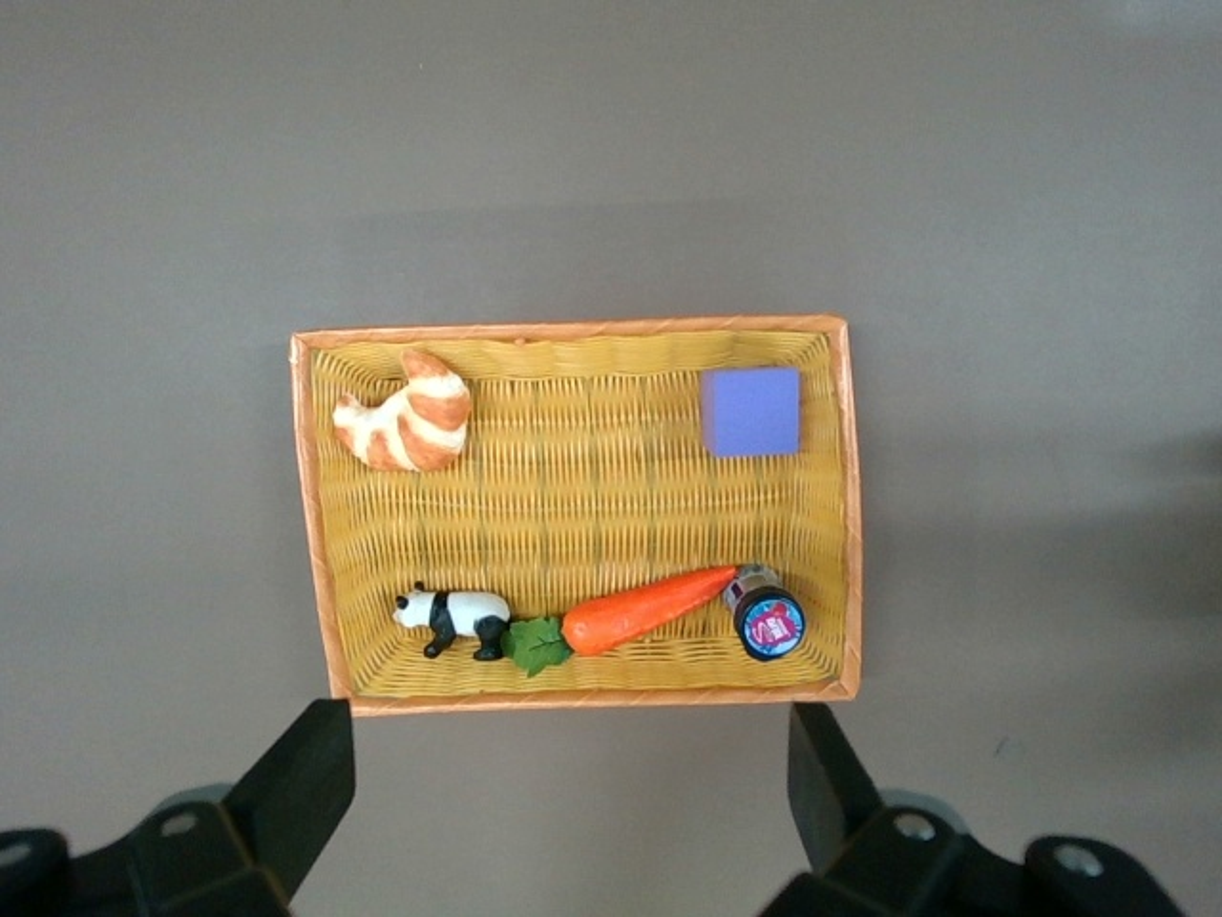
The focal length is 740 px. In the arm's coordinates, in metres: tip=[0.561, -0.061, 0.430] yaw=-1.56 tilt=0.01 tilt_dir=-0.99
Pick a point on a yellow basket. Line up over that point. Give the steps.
Yellow basket: pixel (583, 491)
Spot straight below the gripper: (599, 501)
Error right in the image ≈ -0.012 m
Error up in the image ≈ 0.007 m
Image right, in the arm's axes = (cos(yaw), sin(yaw)) = (cos(-1.56), sin(-1.56)) = (0.011, -1.000)
Image up, in the arm's axes = (-sin(yaw), cos(yaw)) = (1.000, 0.011)
Move = error right × image right + error up × image up = -0.012 × (0.011, -1.000) + 0.007 × (1.000, 0.011) = (0.007, 0.012) m
Target = tip + move = (0.561, -0.061) + (0.007, 0.012) = (0.568, -0.049) m
Distance to move = √(0.007² + 0.012²) = 0.014 m
Already lined up (within 0.02 m)? 0.014 < 0.02, so yes
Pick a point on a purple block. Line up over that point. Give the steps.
Purple block: pixel (749, 405)
Spot straight below the gripper: (599, 501)
Error right in the image ≈ 0.109 m
Error up in the image ≈ 0.074 m
Image right, in the arm's axes = (cos(yaw), sin(yaw)) = (cos(-1.56), sin(-1.56)) = (0.011, -1.000)
Image up, in the arm's axes = (-sin(yaw), cos(yaw)) = (1.000, 0.011)
Move = error right × image right + error up × image up = 0.109 × (0.011, -1.000) + 0.074 × (1.000, 0.011) = (0.075, -0.108) m
Target = tip + move = (0.561, -0.061) + (0.075, -0.108) = (0.636, -0.169) m
Distance to move = √(0.075² + (-0.108)²) = 0.131 m
Already lined up (within 0.02 m)? 0.131 ≥ 0.02, so no
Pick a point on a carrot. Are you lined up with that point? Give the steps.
Carrot: pixel (604, 621)
Spot straight below the gripper: (599, 501)
Error right in the image ≈ 0.003 m
Error up in the image ≈ -0.090 m
Image right, in the arm's axes = (cos(yaw), sin(yaw)) = (cos(-1.56), sin(-1.56)) = (0.011, -1.000)
Image up, in the arm's axes = (-sin(yaw), cos(yaw)) = (1.000, 0.011)
Move = error right × image right + error up × image up = 0.003 × (0.011, -1.000) + (-0.090) × (1.000, 0.011) = (-0.090, -0.004) m
Target = tip + move = (0.561, -0.061) + (-0.090, -0.004) = (0.471, -0.065) m
Distance to move = √((-0.090)² + (-0.004)²) = 0.090 m
Lined up (within 0.02 m)? 0.090 ≥ 0.02, so no
